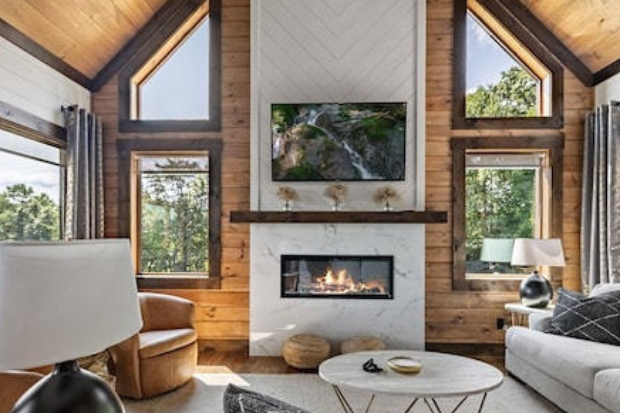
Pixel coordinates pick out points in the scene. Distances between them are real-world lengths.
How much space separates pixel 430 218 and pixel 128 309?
3562 mm

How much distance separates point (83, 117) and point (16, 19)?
3.23ft

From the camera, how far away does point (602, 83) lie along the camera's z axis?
4500 mm

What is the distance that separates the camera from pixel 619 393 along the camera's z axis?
2270 millimetres

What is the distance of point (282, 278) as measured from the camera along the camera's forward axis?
14.0 feet

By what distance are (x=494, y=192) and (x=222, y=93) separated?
3177mm

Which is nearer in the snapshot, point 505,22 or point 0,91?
point 0,91

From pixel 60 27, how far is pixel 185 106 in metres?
1.34

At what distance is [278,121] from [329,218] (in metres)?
1.14

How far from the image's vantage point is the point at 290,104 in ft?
14.4

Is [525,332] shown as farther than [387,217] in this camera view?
No

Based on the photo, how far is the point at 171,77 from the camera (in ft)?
15.7

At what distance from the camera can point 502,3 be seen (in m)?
4.64

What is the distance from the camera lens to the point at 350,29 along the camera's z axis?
14.6ft

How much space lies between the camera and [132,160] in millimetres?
4667

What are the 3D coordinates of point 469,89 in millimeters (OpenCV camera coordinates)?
(1748, -1273, 4703)

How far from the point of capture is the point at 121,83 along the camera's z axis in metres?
4.67

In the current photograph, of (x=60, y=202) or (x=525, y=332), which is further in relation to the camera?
(x=60, y=202)

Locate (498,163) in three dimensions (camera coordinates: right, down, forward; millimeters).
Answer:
(2045, -460, 4627)

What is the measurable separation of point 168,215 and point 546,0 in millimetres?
4525

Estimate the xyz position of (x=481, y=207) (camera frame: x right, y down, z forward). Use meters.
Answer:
(1.86, 0.02, 4.60)
